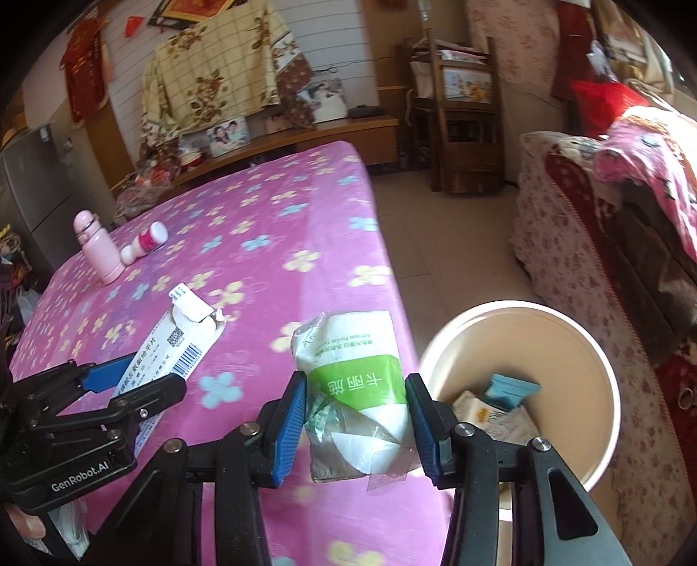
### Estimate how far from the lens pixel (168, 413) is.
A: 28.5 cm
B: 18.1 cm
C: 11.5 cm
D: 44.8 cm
B

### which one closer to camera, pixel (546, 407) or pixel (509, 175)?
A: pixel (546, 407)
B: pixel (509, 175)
A

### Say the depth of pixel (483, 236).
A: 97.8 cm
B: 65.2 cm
A

